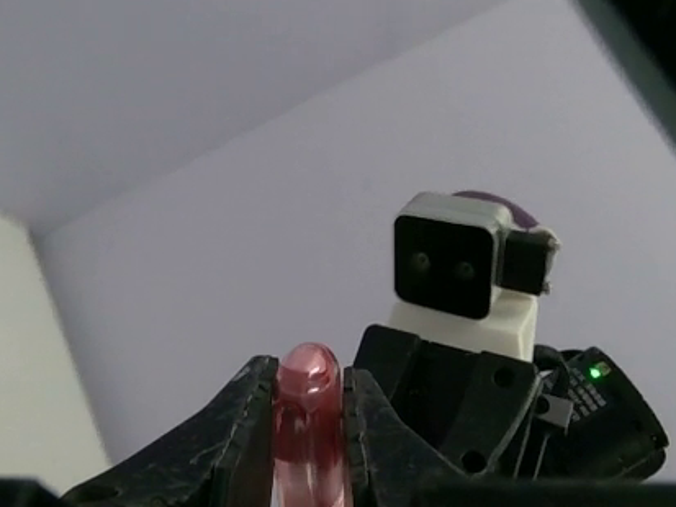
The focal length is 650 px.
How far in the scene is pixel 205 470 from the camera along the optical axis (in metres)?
0.083

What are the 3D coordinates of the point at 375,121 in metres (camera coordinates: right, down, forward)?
(0.054, -0.188, 0.945)

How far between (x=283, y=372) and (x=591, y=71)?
905mm

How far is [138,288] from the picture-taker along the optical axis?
92.1cm

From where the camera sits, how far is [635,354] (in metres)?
0.770

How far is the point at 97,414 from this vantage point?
81.4cm

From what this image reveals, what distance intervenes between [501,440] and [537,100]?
79.7cm

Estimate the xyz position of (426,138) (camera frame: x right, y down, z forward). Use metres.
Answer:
(0.124, -0.161, 0.924)

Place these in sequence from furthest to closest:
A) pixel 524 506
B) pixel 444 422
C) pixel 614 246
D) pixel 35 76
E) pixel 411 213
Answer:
pixel 614 246
pixel 35 76
pixel 411 213
pixel 444 422
pixel 524 506

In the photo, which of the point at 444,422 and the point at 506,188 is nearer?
the point at 444,422

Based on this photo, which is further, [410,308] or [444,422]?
[410,308]

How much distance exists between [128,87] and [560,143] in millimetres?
567

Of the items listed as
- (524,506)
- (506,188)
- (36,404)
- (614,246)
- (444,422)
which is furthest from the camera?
(506,188)

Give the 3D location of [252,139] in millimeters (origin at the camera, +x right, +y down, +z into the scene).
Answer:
(-126, -167, 970)

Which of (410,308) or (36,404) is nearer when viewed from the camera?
(410,308)

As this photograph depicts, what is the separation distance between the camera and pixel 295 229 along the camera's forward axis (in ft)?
2.994

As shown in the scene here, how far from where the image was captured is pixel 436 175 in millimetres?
903

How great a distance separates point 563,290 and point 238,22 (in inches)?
20.48

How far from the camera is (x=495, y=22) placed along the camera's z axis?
962 mm

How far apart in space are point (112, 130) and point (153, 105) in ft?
0.214

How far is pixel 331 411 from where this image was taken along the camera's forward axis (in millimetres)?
126

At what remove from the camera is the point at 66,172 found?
2.928 ft

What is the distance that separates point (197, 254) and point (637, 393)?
0.732 metres
